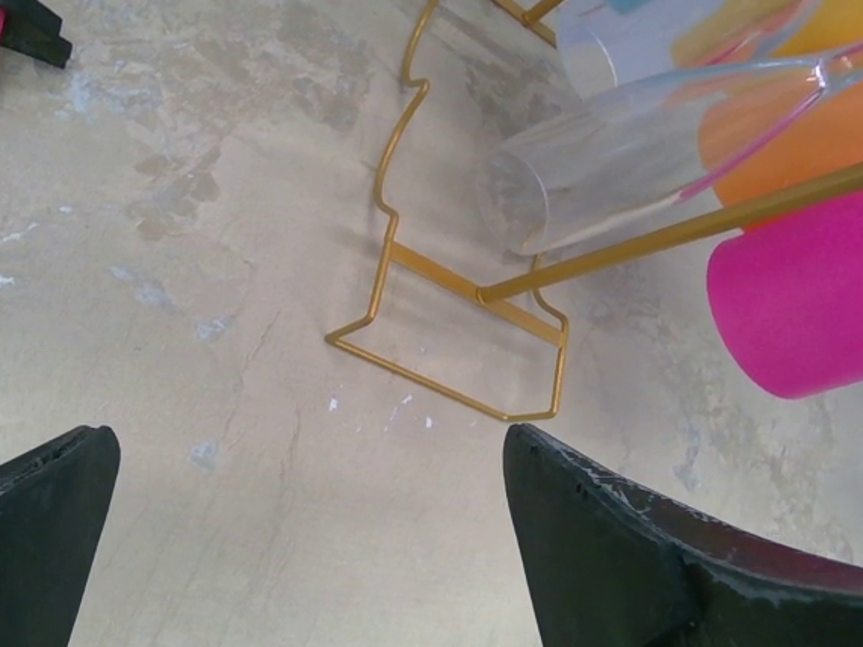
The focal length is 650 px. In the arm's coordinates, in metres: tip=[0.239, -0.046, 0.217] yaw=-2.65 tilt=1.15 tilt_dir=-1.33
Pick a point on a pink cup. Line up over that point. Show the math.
Pink cup: pixel (841, 284)
Spot straight below the gripper: (122, 471)
Error right in the image: about 0.238 m
Error up in the image: about 0.071 m
Image right, in the arm's axes = (cos(yaw), sin(yaw)) = (cos(-2.65), sin(-2.65)) = (-0.882, -0.472)
Image up, in the arm's axes = (-sin(yaw), cos(yaw)) = (0.472, -0.882)
Move = error right * image right + error up * image up = 0.238 * (-0.882, -0.472) + 0.071 * (0.472, -0.882) = (-0.176, -0.175) m
Target = tip + move = (0.239, -0.046) + (-0.176, -0.175) = (0.063, -0.221) m
Distance to move = sqrt((-0.176)^2 + (-0.175)^2) = 0.248 m
Lined up before the move (within 0.02 m)? 0.248 >= 0.02, so no
